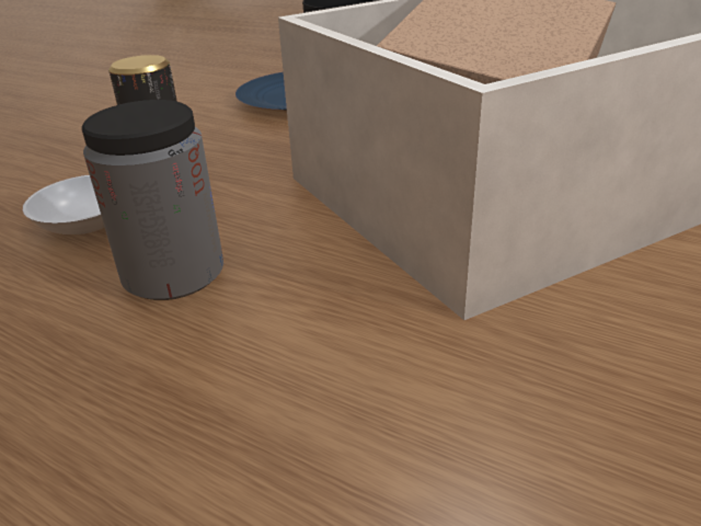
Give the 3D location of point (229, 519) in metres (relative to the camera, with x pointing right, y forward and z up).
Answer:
(-0.064, 0.320, -0.136)

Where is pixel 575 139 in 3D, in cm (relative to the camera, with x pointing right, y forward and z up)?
(15.3, 42.4, 8.4)

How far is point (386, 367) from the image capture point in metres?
0.416

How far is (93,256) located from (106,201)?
0.130 m

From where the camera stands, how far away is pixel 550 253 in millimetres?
470

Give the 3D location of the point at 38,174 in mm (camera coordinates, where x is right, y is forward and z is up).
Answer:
(-375, 717, 106)

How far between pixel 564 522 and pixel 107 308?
36.1 centimetres

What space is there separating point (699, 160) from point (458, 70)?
0.214m

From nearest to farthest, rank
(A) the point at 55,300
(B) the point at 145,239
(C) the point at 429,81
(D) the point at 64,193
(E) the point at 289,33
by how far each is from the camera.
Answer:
(C) the point at 429,81, (B) the point at 145,239, (A) the point at 55,300, (E) the point at 289,33, (D) the point at 64,193

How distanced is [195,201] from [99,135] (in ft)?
0.270

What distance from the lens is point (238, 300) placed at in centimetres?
48.6

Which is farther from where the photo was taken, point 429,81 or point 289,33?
point 289,33

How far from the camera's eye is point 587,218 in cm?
47.3

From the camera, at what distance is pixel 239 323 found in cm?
46.1

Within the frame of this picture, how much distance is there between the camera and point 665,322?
1.464 ft

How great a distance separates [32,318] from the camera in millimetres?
476

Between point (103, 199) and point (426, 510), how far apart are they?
31.0cm

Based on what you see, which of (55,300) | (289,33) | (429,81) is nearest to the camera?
(429,81)

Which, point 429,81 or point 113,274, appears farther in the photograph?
point 113,274

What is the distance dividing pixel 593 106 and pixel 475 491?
262 millimetres

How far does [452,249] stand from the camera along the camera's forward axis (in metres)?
0.441

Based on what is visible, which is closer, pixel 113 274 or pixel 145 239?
pixel 145 239

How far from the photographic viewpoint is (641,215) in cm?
50.7
